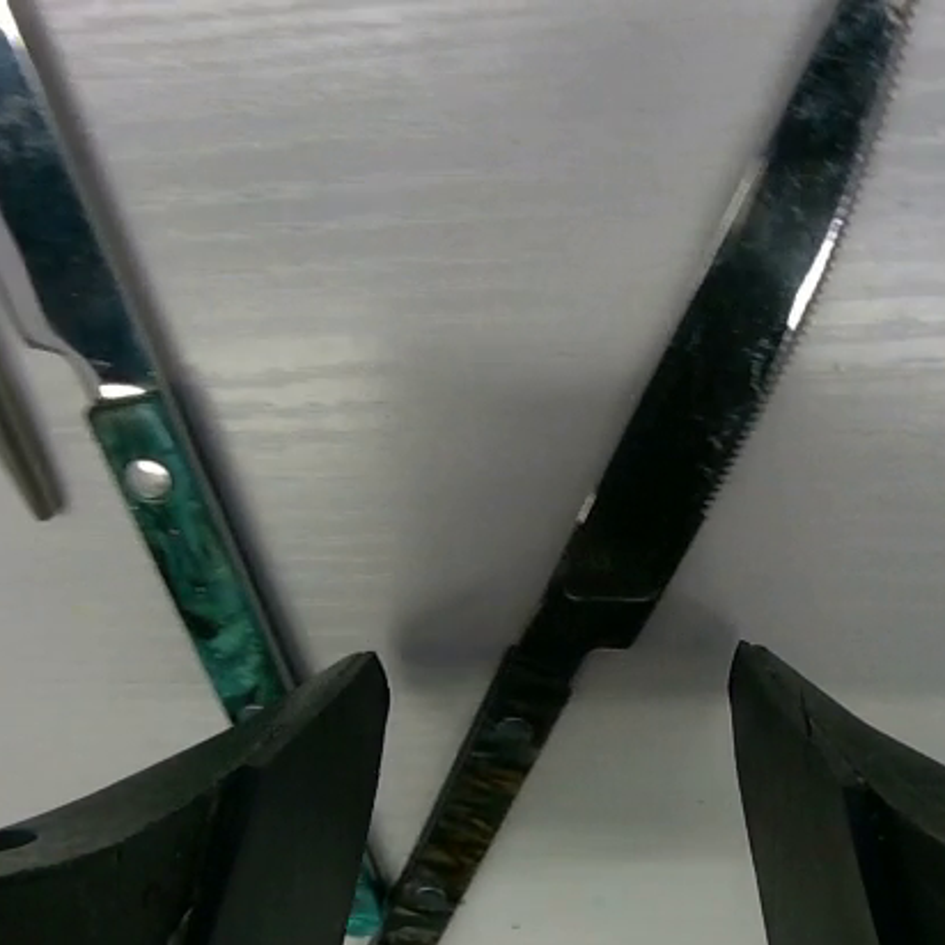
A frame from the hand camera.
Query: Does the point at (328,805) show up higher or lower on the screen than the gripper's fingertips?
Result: Lower
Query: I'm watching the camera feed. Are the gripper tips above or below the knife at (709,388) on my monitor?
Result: Below
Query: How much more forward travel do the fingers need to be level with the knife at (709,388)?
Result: Around 2.0 cm
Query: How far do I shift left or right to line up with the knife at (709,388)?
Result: Right: 2.2 cm
